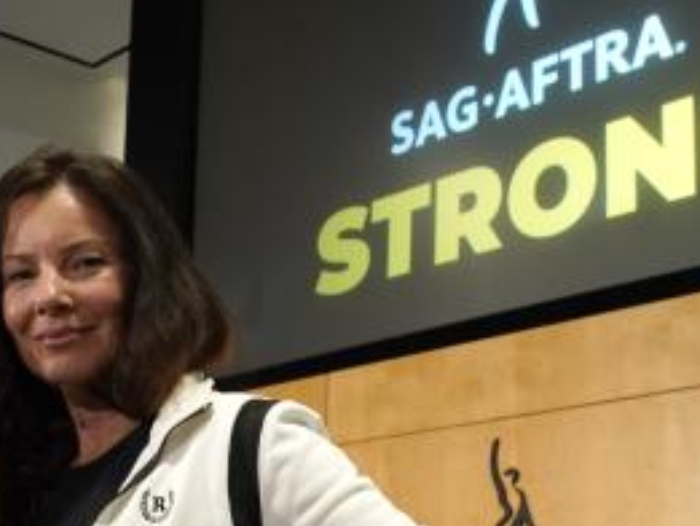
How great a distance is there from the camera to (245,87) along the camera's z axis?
559 cm

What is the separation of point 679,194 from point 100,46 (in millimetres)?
4285

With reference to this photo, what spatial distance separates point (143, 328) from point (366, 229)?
357cm

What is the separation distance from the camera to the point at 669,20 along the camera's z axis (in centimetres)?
427

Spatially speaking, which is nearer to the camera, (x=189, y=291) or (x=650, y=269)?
(x=189, y=291)

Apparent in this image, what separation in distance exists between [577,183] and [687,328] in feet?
1.85

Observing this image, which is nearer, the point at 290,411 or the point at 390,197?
the point at 290,411

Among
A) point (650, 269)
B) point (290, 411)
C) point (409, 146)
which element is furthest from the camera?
point (409, 146)

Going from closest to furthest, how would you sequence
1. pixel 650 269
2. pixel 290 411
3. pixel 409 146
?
pixel 290 411, pixel 650 269, pixel 409 146

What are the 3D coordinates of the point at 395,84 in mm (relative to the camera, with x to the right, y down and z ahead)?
(132, -534, 4995)

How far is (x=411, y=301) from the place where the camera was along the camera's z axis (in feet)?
15.5

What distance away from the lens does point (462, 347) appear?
4.51 metres

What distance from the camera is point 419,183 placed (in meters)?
4.82

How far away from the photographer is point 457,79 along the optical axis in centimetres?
480

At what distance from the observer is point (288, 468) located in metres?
1.26

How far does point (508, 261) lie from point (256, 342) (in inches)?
41.6

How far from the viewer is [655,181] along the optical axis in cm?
417

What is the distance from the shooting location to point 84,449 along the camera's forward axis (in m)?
1.45

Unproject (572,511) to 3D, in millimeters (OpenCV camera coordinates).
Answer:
(540, 609, 4109)

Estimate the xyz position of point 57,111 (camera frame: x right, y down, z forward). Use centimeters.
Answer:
(-141, -74, 785)

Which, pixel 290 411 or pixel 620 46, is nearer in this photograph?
pixel 290 411

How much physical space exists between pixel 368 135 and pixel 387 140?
0.09 m

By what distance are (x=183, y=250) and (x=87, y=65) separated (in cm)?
672
